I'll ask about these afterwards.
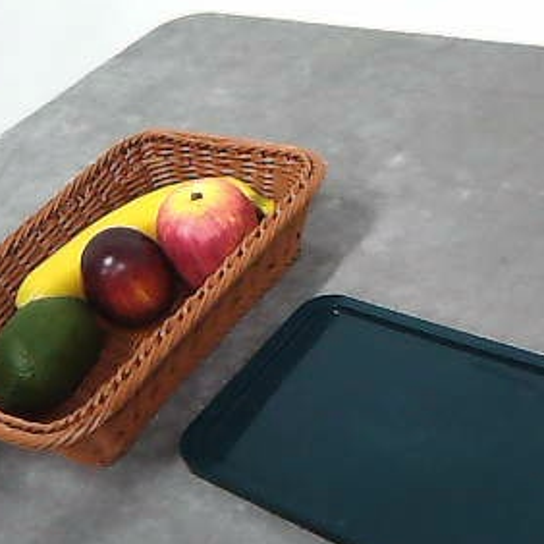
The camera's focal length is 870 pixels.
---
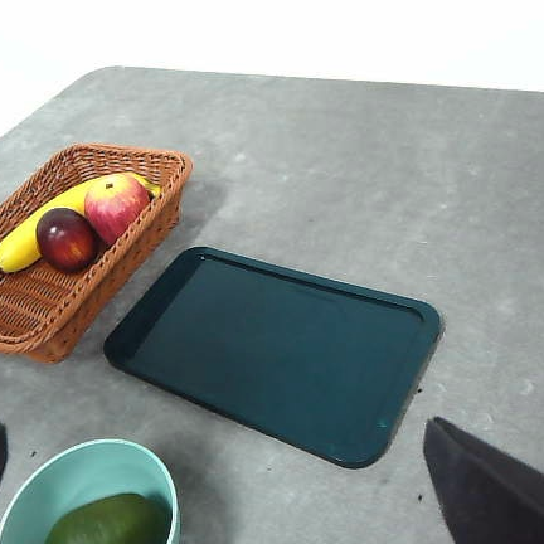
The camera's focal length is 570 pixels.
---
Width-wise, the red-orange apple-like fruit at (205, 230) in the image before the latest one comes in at 69 mm.
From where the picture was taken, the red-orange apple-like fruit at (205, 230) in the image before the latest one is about 571 mm away.
